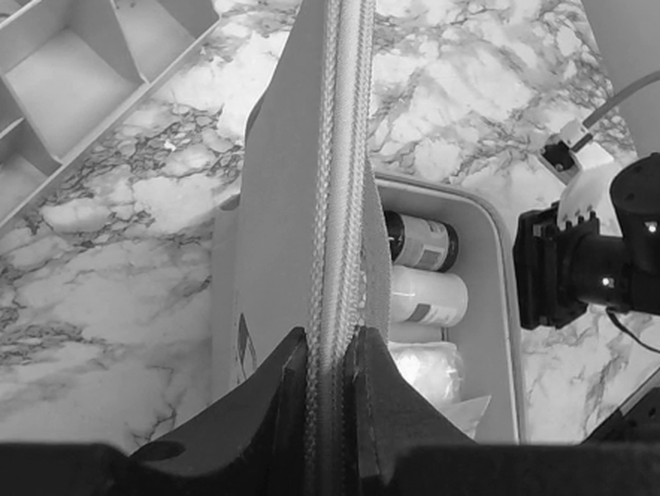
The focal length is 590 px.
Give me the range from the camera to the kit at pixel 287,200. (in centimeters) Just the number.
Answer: 16.5
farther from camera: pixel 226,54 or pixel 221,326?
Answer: pixel 226,54
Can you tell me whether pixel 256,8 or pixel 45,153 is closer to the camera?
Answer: pixel 45,153
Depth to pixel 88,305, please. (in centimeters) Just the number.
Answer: 37.6
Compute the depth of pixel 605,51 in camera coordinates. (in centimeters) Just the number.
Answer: 82.0
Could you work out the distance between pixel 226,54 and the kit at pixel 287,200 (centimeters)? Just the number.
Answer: 34.3
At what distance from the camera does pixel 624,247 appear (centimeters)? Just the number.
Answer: 43.2
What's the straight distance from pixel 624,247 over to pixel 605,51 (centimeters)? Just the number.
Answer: 50.7
